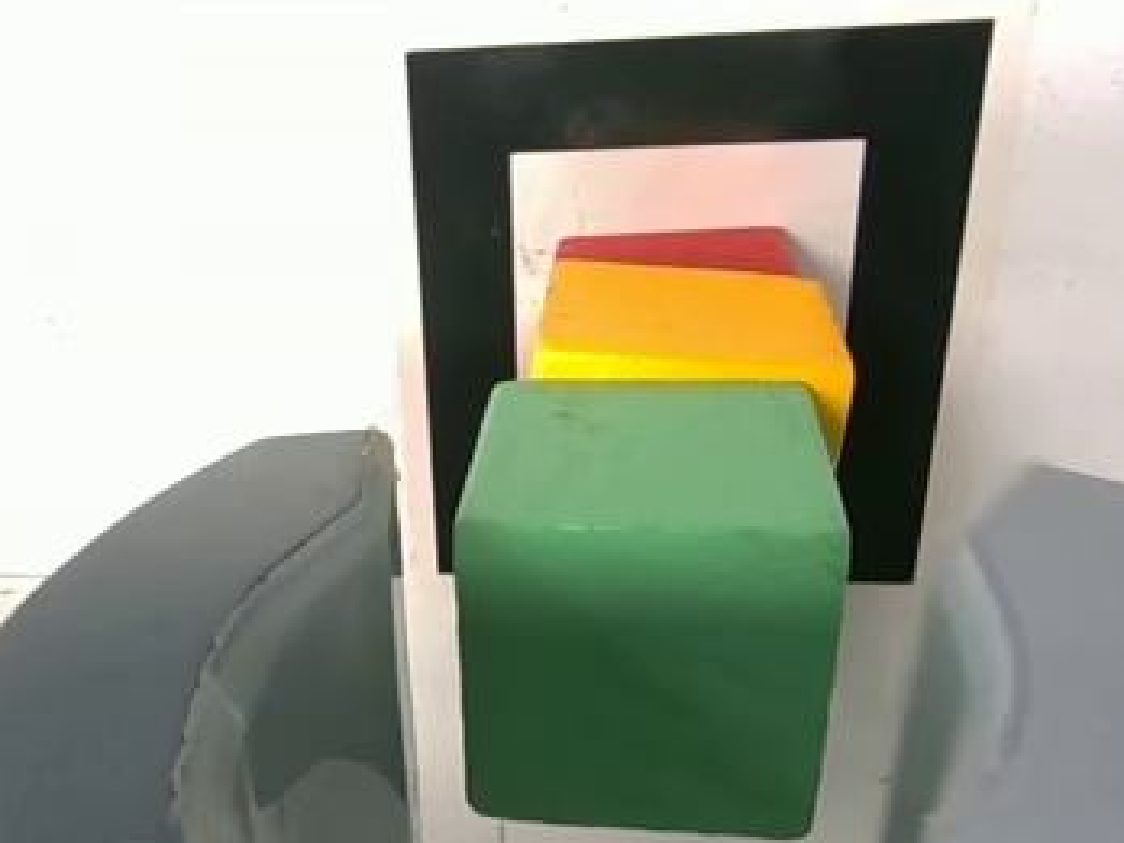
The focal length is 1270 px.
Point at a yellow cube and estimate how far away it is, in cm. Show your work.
Pixel: (621, 318)
Edges: (547, 294), (849, 376)
Apparent span = √((849 − 547)² + (376 − 294)²) = 313 px
Actual span ≈ 4.5 cm
Depth = focal length × actual span / apparent span = 1270 × 4.5 / 313 = 18.3 cm
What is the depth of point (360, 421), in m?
0.26
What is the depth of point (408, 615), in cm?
28.2
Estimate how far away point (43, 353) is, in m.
0.27
